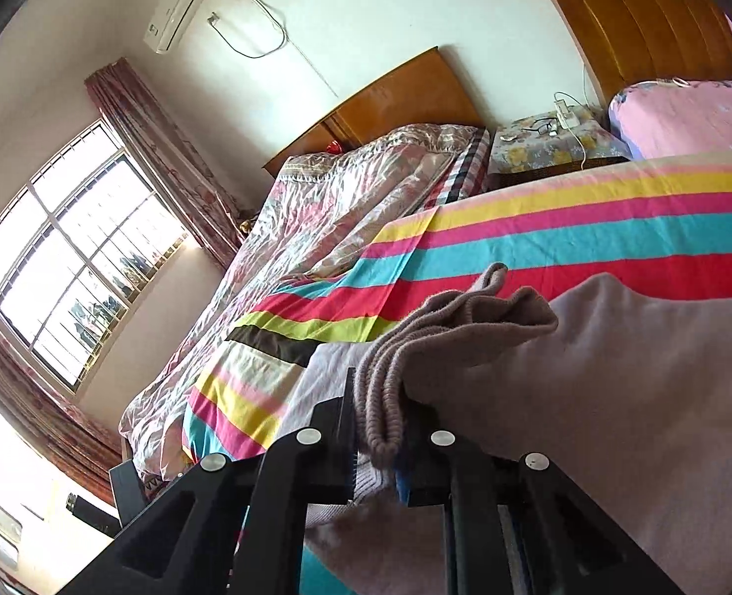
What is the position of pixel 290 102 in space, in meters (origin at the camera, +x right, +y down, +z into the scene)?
(-0.482, -1.235, 1.604)

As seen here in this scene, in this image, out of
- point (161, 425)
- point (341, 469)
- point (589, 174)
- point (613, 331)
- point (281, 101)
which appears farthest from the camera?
point (281, 101)

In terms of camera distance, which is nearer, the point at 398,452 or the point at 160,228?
the point at 398,452

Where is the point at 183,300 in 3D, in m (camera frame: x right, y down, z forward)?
(-1.382, 0.015, 2.014)

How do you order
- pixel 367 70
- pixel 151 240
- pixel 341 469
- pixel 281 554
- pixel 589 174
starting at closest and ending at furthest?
pixel 281 554 < pixel 341 469 < pixel 589 174 < pixel 367 70 < pixel 151 240

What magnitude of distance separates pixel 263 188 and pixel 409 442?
2.597 m

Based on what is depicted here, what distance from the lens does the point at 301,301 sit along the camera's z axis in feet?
2.020

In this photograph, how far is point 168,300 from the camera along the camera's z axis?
1.944 m

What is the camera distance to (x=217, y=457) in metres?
0.066

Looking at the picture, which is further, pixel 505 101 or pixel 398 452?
pixel 505 101

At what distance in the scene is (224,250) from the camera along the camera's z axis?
2177mm

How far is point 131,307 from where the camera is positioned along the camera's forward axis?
69.34 inches

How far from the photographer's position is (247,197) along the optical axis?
8.153 ft

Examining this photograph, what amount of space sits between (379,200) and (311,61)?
105.8 cm

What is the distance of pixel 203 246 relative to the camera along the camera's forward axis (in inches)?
83.86

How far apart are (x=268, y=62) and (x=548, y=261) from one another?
1966mm

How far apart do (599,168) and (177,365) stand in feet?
5.440

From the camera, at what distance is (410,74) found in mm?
1179

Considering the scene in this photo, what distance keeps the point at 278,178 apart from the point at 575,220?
5.930ft

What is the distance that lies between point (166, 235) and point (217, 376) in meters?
2.171

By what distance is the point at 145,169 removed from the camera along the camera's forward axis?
1.739 metres

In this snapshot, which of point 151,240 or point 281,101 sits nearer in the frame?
point 281,101

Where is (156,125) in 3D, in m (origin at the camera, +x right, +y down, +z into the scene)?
(-1.690, -1.389, 1.731)
